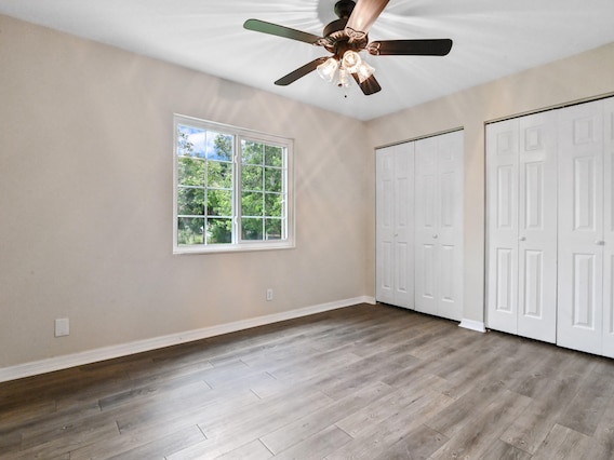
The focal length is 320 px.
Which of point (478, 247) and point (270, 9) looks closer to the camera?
point (270, 9)

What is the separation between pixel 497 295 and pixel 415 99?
2.39 metres

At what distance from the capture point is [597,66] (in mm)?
2560

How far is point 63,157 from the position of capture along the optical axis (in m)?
2.54

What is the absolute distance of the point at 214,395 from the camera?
2114mm

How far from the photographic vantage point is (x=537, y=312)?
2948mm

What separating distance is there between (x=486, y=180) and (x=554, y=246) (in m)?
0.89

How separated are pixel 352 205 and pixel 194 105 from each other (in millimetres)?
2360

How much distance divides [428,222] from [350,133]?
1654 mm

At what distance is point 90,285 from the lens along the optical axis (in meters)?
2.65

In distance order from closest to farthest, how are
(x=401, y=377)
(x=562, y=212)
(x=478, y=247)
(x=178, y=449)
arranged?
(x=178, y=449) → (x=401, y=377) → (x=562, y=212) → (x=478, y=247)

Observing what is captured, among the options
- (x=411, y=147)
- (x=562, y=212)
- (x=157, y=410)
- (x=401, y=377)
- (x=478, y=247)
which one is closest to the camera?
(x=157, y=410)

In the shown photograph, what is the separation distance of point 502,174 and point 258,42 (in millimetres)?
2637

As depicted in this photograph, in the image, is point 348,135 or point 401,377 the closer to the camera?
point 401,377

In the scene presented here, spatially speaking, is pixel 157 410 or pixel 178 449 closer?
pixel 178 449

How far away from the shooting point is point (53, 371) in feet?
8.13

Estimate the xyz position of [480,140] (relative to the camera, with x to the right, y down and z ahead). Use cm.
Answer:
(185, -95, 331)

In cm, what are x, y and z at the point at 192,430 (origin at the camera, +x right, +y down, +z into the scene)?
(-62, 109, 176)

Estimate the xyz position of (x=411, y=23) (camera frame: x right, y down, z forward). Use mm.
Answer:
(769, -1517, 2300)

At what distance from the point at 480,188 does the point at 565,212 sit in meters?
0.79

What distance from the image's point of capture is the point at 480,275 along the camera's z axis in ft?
10.9

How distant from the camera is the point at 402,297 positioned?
4.16 metres

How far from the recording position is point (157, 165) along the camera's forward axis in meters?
2.96
